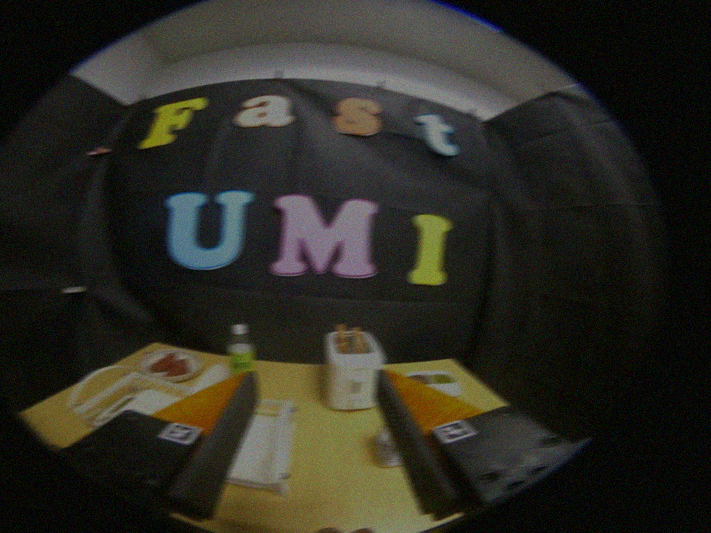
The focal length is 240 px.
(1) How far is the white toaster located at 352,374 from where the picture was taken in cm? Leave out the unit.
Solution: 45.0
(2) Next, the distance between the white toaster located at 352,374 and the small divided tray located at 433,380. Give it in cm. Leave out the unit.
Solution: 30.6
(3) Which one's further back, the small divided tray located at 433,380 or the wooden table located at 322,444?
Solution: small divided tray
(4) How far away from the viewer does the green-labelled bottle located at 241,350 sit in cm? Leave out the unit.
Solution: 47.7
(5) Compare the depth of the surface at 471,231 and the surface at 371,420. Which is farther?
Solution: surface at 471,231
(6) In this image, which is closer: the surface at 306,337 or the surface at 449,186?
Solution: surface at 306,337
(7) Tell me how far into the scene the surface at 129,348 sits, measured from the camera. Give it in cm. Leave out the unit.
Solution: 60.8
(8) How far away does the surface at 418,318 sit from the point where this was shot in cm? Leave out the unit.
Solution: 89.2
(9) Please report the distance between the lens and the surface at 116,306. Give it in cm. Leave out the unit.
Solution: 58.2
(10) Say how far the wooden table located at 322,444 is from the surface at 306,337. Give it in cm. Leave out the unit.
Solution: 46.6
